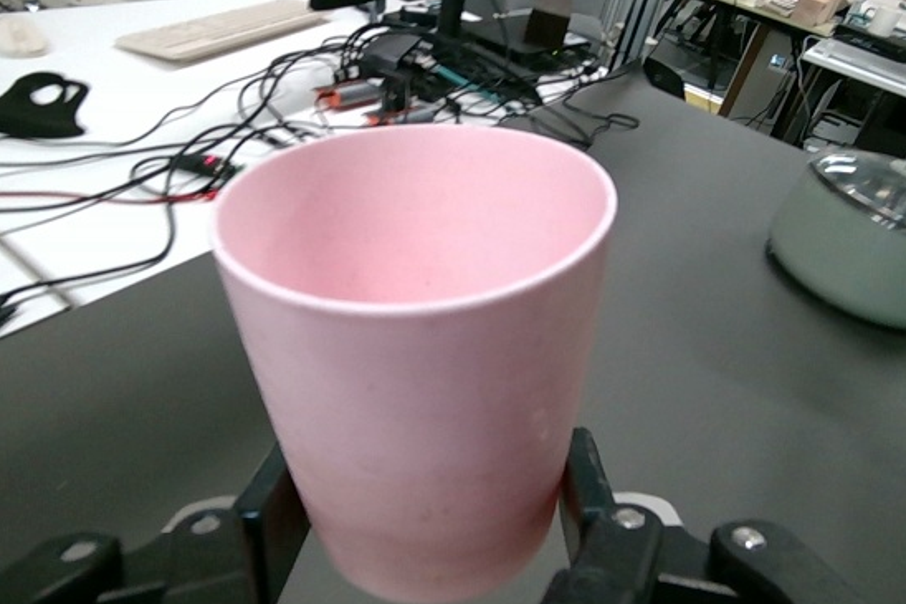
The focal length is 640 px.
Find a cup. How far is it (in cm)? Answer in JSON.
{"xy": [412, 270], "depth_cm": 15.3}
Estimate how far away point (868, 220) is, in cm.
71.6
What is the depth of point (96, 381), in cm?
48.5
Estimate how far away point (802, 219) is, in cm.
79.6
